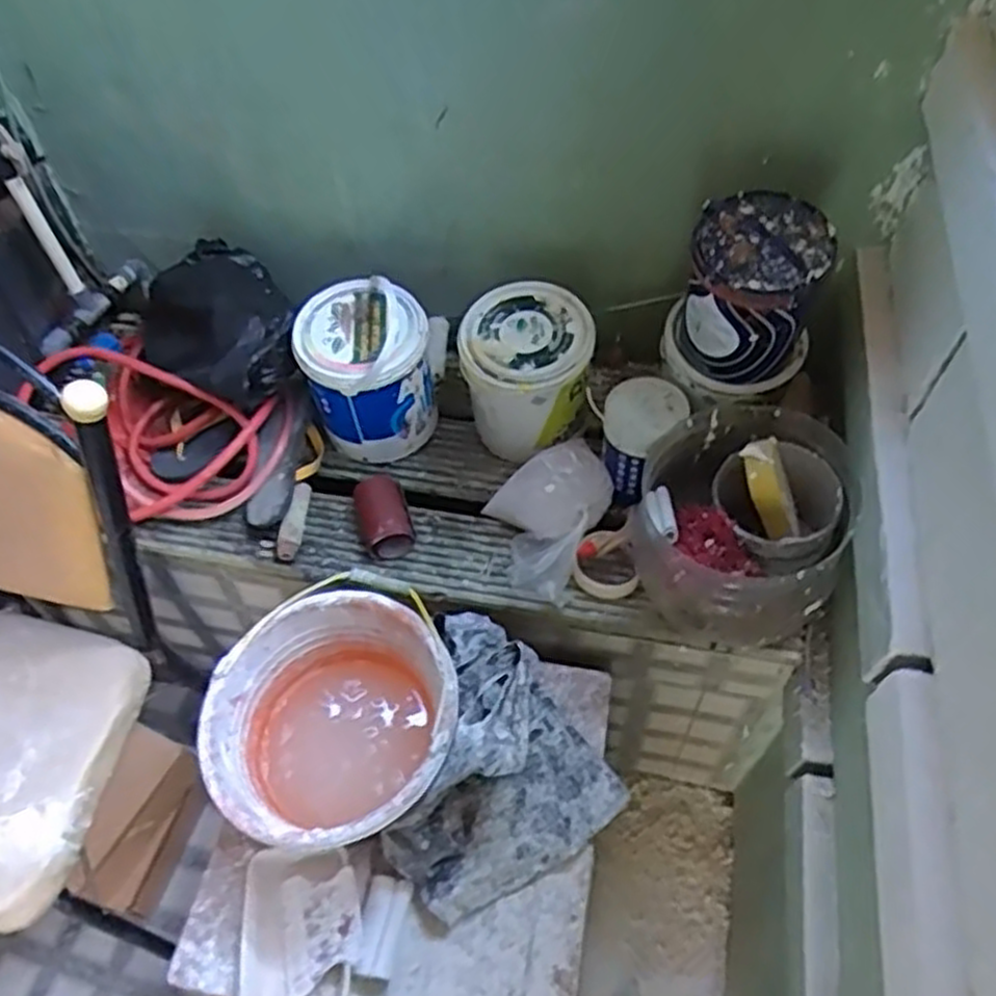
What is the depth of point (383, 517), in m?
1.093
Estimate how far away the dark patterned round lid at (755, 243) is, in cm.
90.2
